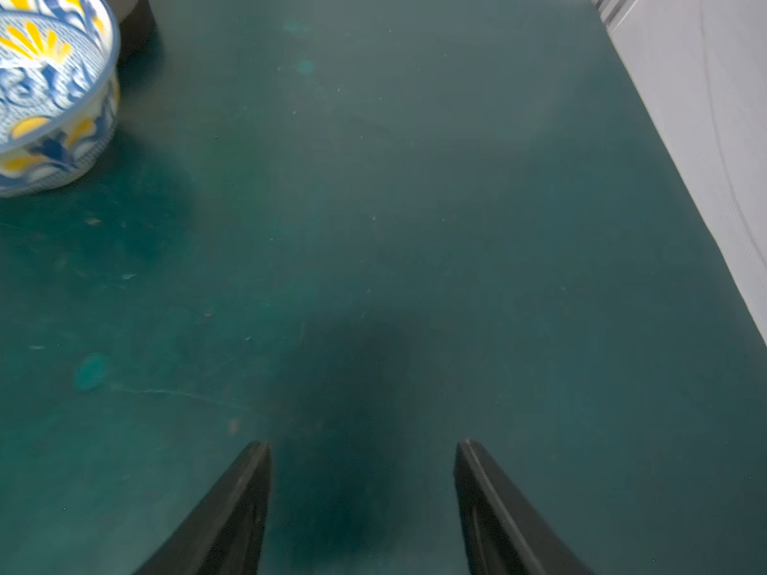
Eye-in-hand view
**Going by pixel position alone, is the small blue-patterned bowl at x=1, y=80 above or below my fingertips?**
above

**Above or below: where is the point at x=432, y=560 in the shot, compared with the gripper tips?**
below

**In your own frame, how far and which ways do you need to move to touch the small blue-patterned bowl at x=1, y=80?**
0.200 m to the left, 0.103 m up, 0.145 m forward

